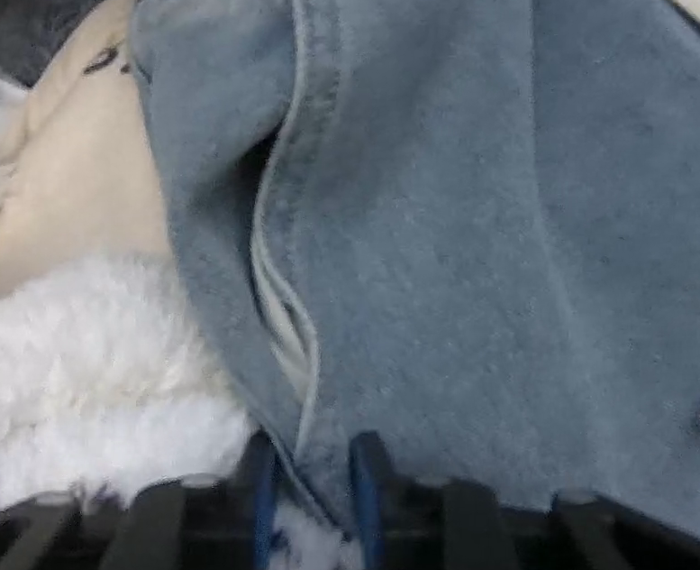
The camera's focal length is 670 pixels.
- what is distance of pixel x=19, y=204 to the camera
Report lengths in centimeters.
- 19.7 centimeters.
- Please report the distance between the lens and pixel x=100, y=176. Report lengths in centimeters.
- 19.8 centimeters.
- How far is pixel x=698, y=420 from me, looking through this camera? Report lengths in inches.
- 7.4 inches.
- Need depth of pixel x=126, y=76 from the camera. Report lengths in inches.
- 8.0 inches.
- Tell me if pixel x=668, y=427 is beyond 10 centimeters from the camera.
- Yes.
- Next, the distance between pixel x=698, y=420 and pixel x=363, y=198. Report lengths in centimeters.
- 12.7 centimeters.
